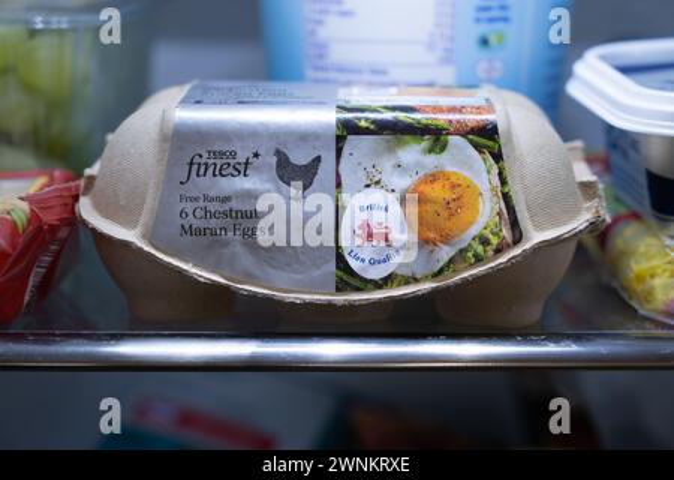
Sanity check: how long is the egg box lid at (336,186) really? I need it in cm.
15.3 centimeters
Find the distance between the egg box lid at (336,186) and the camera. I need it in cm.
40.7 centimeters
